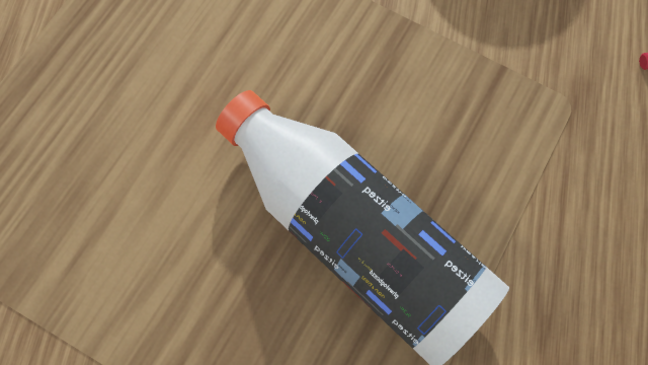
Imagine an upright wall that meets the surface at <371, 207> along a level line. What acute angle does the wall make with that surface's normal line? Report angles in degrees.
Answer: about 8°
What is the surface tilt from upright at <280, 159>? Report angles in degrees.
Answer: about 60°
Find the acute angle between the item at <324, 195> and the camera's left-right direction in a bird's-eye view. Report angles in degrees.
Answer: about 44°
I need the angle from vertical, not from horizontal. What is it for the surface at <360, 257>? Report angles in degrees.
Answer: about 53°
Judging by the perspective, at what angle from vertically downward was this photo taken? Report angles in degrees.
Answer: about 19°
